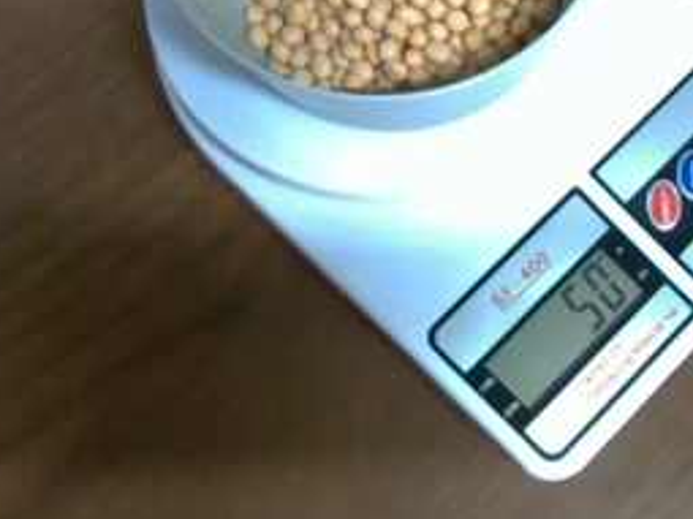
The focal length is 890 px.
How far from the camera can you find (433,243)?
269mm

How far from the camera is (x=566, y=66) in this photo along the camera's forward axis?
27.6 cm

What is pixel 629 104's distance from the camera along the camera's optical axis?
0.274 meters

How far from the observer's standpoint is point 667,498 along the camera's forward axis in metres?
0.259

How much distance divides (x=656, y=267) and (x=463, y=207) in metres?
0.063

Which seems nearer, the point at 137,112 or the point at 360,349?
the point at 360,349

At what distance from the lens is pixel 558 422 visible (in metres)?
0.255

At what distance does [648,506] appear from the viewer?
10.19 inches

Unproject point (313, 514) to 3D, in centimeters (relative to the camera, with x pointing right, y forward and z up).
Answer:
(-1.0, 27.4, -7.9)

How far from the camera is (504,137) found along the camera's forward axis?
0.267 metres

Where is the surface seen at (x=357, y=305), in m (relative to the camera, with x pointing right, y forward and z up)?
(0.004, 0.270, -0.014)

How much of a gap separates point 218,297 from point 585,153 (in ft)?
0.414

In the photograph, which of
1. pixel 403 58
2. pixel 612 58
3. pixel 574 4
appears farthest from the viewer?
pixel 612 58

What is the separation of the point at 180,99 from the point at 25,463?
0.122 m

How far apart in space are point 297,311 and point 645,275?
0.112m

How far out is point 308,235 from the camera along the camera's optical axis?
27.7 centimetres

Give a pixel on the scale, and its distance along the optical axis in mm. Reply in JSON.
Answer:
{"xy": [444, 213], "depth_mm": 271}

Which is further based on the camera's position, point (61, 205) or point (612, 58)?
point (61, 205)
